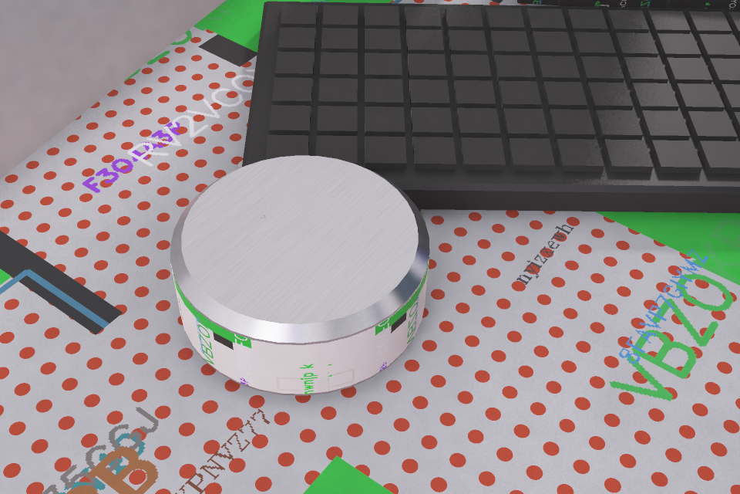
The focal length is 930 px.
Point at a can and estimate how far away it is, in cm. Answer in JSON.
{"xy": [301, 274], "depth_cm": 29.0}
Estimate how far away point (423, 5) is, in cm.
43.9
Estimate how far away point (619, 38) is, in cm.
41.9
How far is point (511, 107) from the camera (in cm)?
38.4
